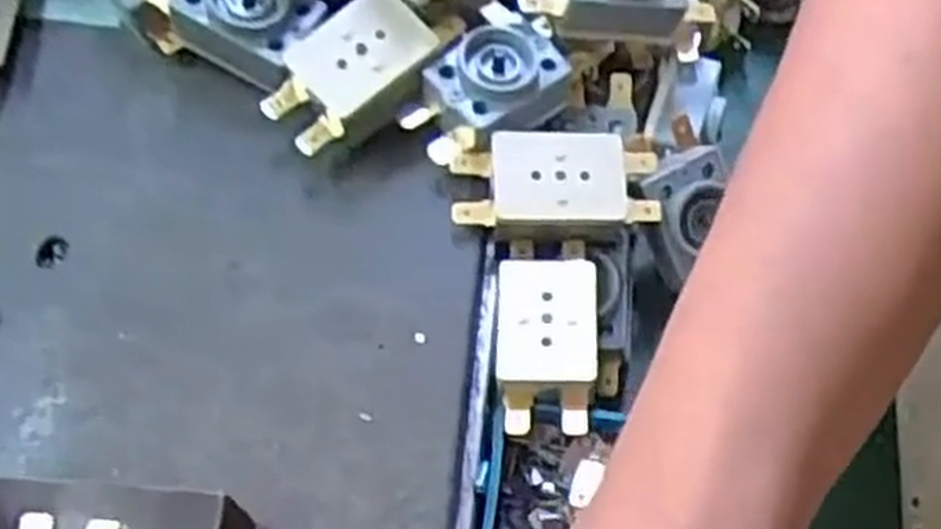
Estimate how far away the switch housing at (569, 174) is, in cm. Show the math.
Endpoints: (454, 204), (660, 205)
Real size ~ 5.9 cm
Size in the image = sqrt((660 - 454)**2 + (205 - 204)**2) = 206 px
Focal length ~ 1030 px
Distance from the camera = focal length * real size / size in the image = 1030 * 5.9 / 206 = 29.5 cm
